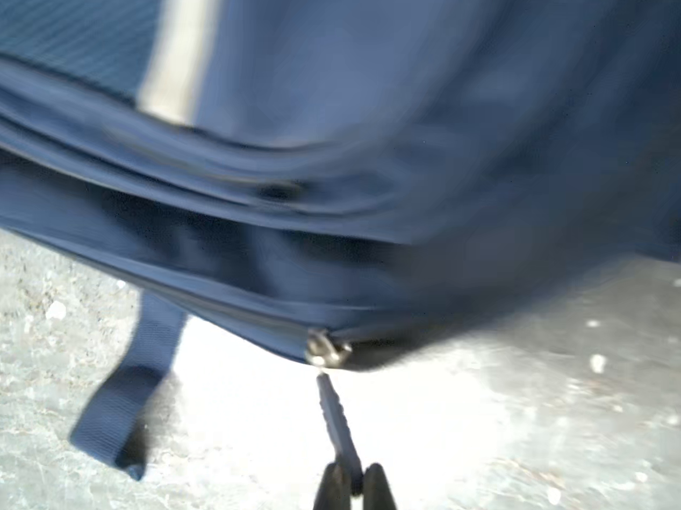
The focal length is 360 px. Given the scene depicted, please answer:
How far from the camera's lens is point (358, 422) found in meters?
0.160

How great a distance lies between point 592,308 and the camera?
0.130 metres

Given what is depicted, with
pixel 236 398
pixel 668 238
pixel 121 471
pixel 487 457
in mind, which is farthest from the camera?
pixel 121 471

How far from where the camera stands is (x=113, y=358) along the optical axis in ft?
0.627

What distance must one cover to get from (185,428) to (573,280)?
0.189m

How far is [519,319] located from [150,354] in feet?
0.569

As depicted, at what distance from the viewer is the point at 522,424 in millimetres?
142

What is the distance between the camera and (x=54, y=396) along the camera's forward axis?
8.09 inches

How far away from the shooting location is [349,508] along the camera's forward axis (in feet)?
0.244

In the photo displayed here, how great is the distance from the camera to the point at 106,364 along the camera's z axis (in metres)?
0.193

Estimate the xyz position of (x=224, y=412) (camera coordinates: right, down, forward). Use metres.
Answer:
(-0.056, 0.073, 0.177)

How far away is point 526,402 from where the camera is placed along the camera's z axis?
0.141 meters

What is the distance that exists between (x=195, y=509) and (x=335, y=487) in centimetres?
15.5

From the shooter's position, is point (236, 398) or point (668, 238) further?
point (236, 398)

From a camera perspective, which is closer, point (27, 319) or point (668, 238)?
point (668, 238)

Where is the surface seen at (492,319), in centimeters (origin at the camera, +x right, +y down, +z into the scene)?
(6.0, 2.4, 13.9)

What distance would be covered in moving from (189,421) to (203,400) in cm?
1.5

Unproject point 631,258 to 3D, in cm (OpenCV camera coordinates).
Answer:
(10.4, 0.1, 12.5)

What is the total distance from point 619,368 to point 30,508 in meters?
0.327

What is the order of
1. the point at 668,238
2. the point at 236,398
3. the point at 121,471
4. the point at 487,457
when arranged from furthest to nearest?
the point at 121,471
the point at 236,398
the point at 487,457
the point at 668,238

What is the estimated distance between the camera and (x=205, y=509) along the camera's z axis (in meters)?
0.189

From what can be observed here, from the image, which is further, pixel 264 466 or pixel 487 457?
pixel 264 466

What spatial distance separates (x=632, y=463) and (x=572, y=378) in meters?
0.040
